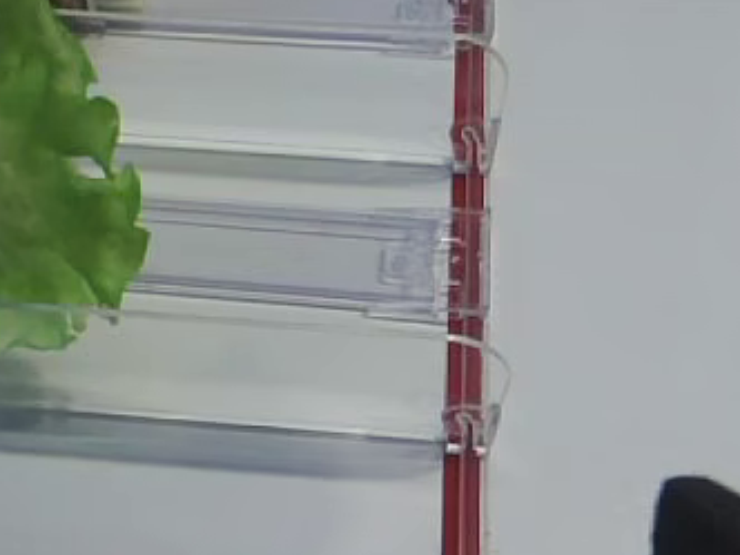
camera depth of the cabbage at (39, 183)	27.6 centimetres.
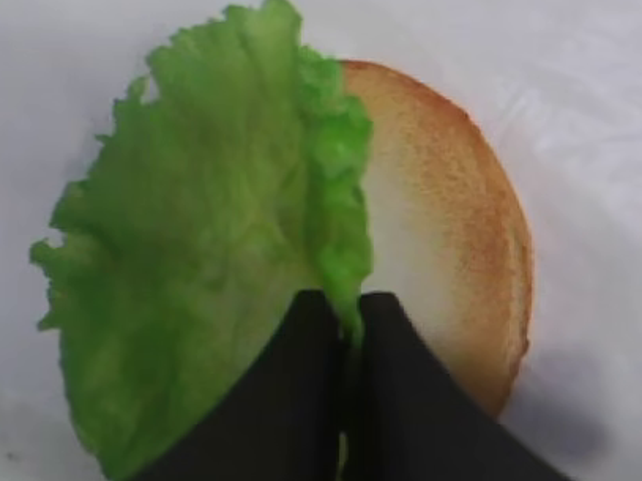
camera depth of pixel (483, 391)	15.7 centimetres.
